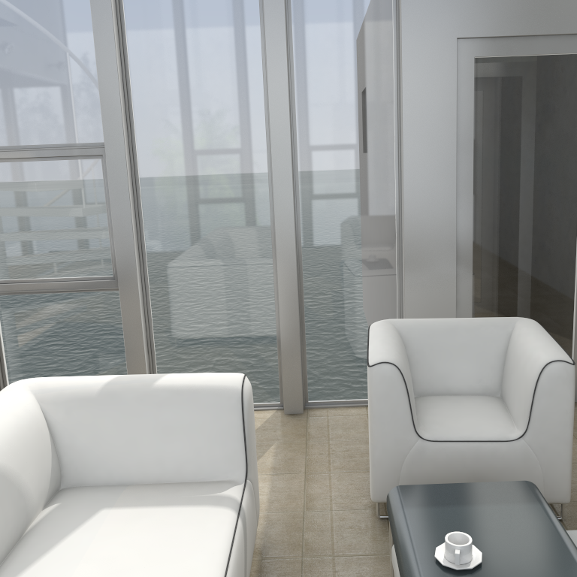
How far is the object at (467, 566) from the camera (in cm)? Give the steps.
Endpoints: (434, 555), (482, 558)
Actual span ≈ 13.7 cm
Apparent span = sqrt((482 - 434)^2 + (558 - 555)^2) = 48 px
Focal length ≈ 670 px
Depth = focal length * actual span / apparent span = 670 * 13.7 / 48 = 191.2 cm
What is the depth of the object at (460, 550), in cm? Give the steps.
Endpoints: (458, 531), (458, 565)
Actual span ≈ 9.6 cm
Apparent span = 565 - 531 = 34 px
Depth = focal length * actual span / apparent span = 670 * 9.6 / 34 = 189.2 cm
